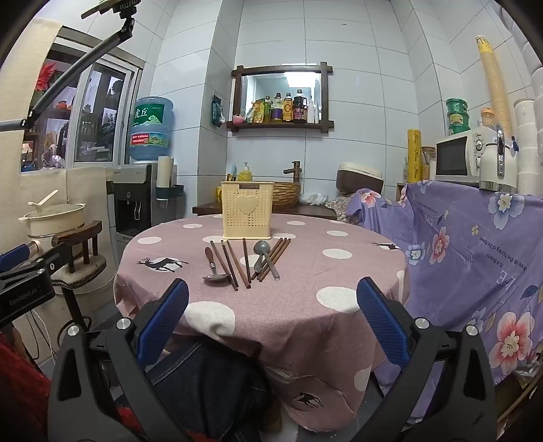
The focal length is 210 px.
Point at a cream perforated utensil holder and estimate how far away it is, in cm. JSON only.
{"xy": [247, 201], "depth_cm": 54.8}
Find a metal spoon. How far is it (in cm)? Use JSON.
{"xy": [261, 247], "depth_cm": 46.8}
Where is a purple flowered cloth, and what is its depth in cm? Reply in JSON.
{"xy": [442, 221], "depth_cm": 67.7}
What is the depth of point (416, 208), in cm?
97.0
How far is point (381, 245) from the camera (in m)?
0.529
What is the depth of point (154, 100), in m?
0.914
